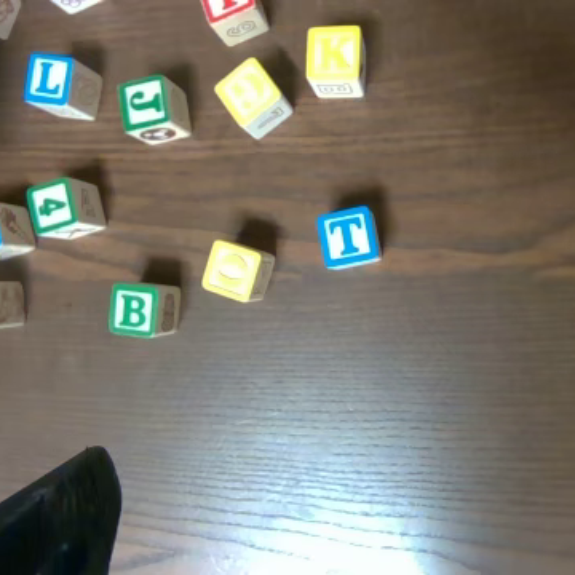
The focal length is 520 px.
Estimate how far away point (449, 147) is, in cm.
31.1
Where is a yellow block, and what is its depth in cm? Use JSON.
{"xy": [248, 93], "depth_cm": 29.7}
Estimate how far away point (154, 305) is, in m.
0.31
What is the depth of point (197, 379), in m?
0.34
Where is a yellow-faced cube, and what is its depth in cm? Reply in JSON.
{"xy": [237, 272], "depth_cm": 29.9}
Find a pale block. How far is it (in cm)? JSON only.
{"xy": [152, 98], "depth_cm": 30.5}
